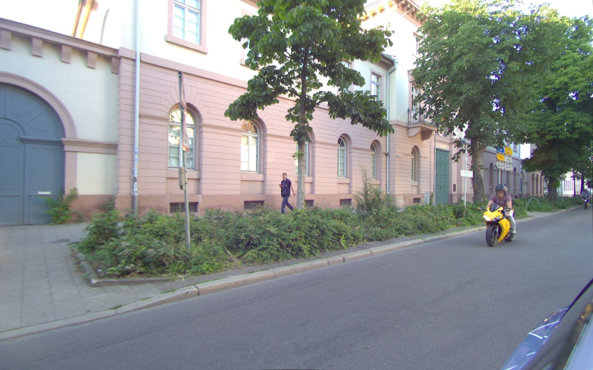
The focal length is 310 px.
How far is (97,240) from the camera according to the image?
21.6 feet

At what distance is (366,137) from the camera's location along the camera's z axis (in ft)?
60.8

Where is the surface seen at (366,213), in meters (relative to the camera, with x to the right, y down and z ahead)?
(2.78, 1.17, 11.49)

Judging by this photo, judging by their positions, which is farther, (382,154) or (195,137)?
(382,154)

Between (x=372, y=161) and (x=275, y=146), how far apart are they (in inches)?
327

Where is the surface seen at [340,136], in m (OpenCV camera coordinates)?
(2.77, -2.52, 17.72)

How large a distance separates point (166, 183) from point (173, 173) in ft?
1.42

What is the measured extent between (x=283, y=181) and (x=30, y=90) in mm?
8885

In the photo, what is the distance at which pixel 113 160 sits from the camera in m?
10.2

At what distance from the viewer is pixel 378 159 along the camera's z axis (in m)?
19.9

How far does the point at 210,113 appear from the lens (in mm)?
11998

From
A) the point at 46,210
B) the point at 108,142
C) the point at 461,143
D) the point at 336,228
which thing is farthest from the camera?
the point at 461,143

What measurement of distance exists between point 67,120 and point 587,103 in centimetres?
3341

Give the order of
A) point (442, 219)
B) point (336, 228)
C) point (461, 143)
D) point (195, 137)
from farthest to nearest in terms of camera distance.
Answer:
point (461, 143)
point (195, 137)
point (442, 219)
point (336, 228)

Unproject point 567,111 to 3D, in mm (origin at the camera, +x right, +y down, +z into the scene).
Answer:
(20798, -5077, 23168)

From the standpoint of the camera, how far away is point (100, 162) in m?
9.99

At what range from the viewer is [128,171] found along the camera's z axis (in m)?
10.2

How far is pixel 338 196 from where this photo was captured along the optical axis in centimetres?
1674

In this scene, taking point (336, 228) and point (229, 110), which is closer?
point (229, 110)

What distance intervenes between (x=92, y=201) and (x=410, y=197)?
58.8 ft

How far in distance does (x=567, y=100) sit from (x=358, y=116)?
3178cm

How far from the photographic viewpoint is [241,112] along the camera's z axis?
8406mm
